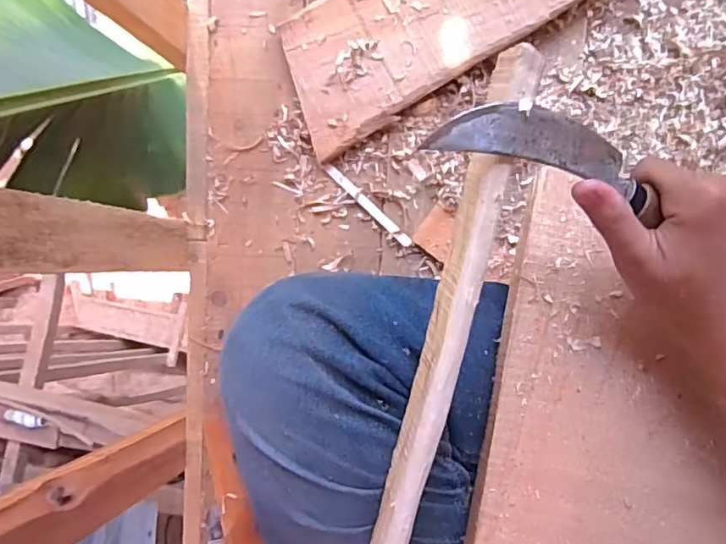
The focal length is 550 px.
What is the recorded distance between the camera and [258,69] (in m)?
0.553

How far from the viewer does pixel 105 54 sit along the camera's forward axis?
1017mm

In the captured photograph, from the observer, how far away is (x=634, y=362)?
0.322m

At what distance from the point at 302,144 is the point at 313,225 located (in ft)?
0.251

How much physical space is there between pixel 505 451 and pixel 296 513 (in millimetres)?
134

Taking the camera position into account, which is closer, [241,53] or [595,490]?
[595,490]

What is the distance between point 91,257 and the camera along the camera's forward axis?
44.4 centimetres

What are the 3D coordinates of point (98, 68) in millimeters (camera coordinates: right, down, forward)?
(-409, -318, 984)

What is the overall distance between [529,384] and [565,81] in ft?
1.022

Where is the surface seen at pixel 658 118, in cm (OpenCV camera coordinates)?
(27.6, -14.3, 48.6)

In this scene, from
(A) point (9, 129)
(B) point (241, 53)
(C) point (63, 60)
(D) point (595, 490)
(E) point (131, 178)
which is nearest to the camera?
(D) point (595, 490)

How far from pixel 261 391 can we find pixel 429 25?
0.356 meters

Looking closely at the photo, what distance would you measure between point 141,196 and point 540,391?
102.0 centimetres

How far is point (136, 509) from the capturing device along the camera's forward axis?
1.512m

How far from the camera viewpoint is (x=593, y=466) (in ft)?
1.027

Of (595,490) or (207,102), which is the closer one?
(595,490)

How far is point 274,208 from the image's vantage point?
0.560m

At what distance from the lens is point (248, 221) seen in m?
0.565

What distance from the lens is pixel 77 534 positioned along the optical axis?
429 millimetres

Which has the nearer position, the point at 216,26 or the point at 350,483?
the point at 350,483

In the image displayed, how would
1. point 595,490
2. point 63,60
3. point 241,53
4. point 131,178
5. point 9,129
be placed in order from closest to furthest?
point 595,490 < point 241,53 < point 9,129 < point 63,60 < point 131,178

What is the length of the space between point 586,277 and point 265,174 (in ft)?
1.104

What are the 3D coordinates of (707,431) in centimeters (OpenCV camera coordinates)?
(21.8, 10.1, 31.1)
